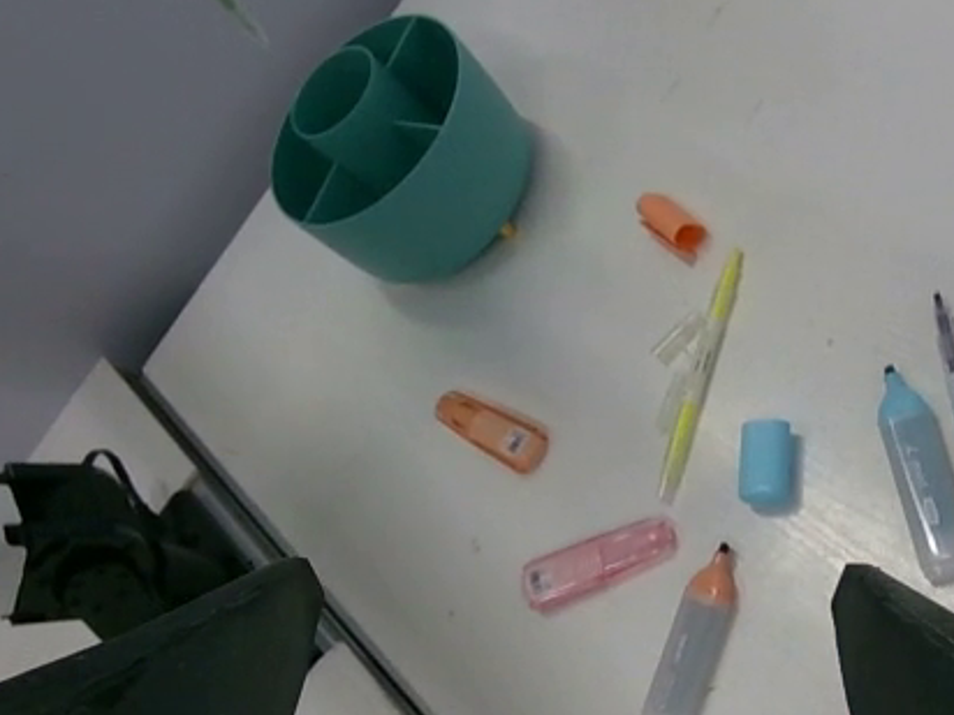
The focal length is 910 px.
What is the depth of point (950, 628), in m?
0.111
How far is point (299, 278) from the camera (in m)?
0.676
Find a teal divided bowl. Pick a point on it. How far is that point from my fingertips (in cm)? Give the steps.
Where the fingertips would meet: pixel (570, 584), depth ≈ 14.9 cm
Teal divided bowl: pixel (404, 149), depth ≈ 53.3 cm
Forward = object depth - fingertip depth = 53.3 - 14.9 = 38.4 cm
Right of the fingertips ≈ -11.3 cm
Down from the fingertips ≈ -20.7 cm
Straight-line distance = √(forward² + right² + down²) = √(38.4² + (-11.3)² + (-20.7)²) = 45.1 cm
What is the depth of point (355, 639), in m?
0.539
